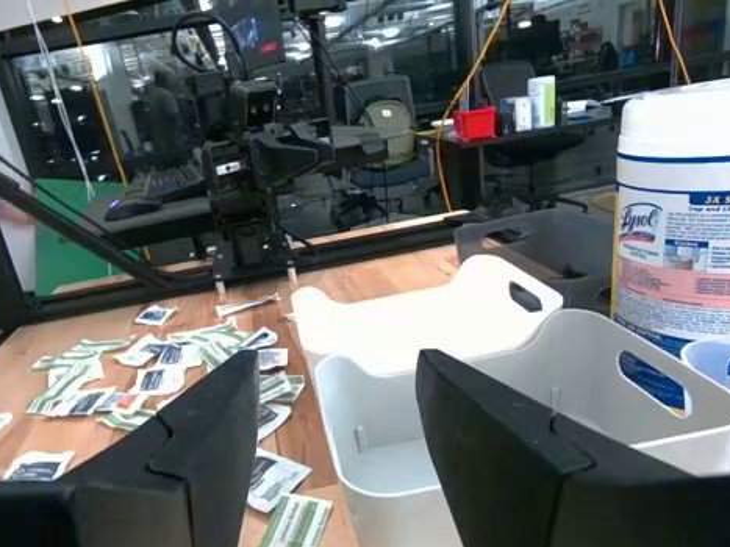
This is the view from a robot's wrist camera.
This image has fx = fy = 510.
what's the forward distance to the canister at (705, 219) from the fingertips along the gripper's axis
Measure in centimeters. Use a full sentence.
The forward distance from the fingertips along the gripper's pointing direction to the canister at (705, 219) is 18.3 cm.
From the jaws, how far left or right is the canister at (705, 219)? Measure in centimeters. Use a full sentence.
To line the gripper up with the canister at (705, 219), it needs to move 21.9 cm right.
